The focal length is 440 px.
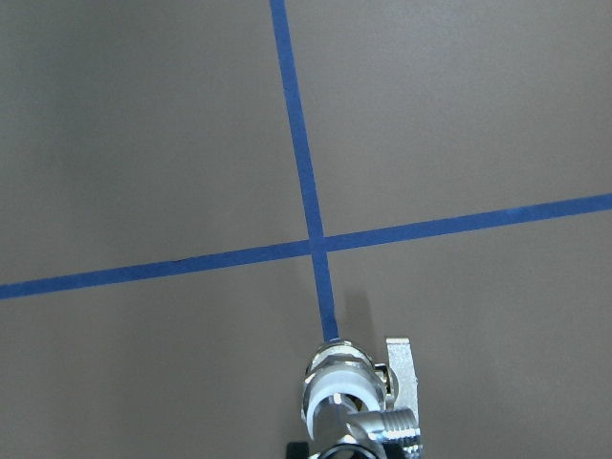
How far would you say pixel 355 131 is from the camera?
29.3 centimetres

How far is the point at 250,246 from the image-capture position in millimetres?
296

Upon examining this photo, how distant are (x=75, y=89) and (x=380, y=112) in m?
0.215

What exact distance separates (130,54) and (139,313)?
181mm

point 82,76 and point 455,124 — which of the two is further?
point 82,76

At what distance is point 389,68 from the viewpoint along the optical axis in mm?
292

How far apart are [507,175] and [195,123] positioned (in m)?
0.209

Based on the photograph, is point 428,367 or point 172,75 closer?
point 428,367

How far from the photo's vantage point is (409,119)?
0.950 feet

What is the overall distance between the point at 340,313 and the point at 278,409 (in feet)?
0.249

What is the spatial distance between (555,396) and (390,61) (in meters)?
0.238

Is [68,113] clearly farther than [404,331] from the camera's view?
Yes

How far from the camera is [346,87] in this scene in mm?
294

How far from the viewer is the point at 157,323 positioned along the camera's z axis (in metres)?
0.300

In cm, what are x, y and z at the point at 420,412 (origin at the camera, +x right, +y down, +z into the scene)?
(7.3, 11.8, 28.2)

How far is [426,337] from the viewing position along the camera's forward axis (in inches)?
11.16

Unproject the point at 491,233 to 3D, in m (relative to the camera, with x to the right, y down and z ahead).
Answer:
(0.118, 0.004, 0.282)

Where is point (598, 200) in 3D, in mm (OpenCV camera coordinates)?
(184, -17, 277)

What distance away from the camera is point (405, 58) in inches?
11.46

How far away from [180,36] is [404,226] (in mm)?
202

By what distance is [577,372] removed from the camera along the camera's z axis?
0.274 meters
